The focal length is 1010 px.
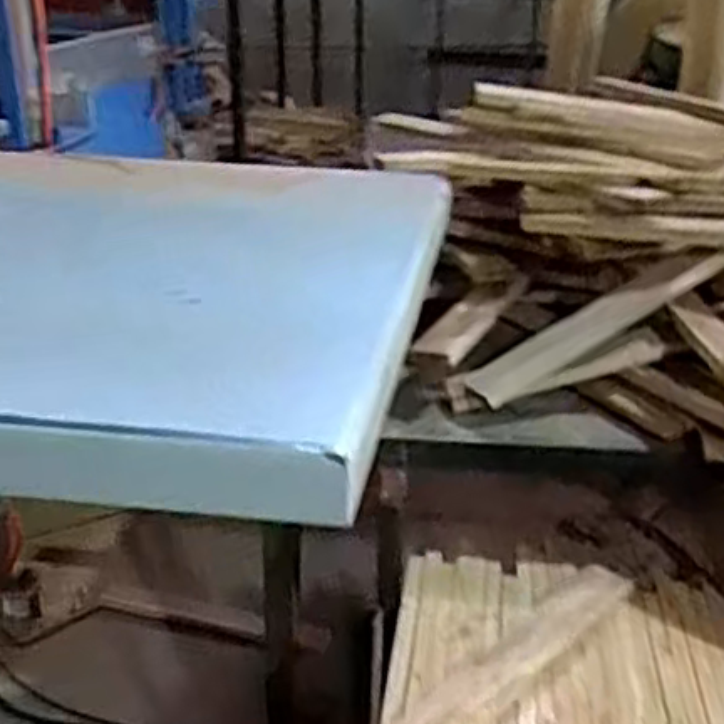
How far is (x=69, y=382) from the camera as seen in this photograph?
3.141 feet

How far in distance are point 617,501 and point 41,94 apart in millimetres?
1508

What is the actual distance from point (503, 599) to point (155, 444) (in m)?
0.581

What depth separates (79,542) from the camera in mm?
2081

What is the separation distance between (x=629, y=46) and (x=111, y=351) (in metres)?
2.099

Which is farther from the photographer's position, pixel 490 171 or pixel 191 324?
pixel 490 171

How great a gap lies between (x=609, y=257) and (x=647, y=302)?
0.125m

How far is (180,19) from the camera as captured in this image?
8.397ft

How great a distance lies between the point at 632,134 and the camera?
1.644 metres

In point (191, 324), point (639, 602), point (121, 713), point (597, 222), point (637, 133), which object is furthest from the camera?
point (121, 713)

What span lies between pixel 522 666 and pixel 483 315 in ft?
1.785

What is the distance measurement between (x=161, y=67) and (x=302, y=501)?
1.990 m

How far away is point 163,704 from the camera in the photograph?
185.1cm

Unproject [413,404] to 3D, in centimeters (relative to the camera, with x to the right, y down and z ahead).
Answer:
(6.7, 5.7, 133.4)

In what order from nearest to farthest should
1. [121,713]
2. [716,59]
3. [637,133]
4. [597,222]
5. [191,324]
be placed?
[191,324]
[597,222]
[637,133]
[121,713]
[716,59]

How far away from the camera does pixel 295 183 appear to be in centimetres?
141.8

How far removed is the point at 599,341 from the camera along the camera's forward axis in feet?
4.352

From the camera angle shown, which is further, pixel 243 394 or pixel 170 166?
pixel 170 166

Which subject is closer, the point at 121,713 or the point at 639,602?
the point at 639,602

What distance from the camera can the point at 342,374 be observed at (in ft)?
3.511

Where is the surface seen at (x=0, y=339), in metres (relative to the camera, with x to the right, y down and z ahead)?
(-0.341, -0.021, 0.958)

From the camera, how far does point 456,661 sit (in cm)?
103.8

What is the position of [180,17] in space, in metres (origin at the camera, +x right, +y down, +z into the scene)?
(-0.448, -0.843, 2.562)
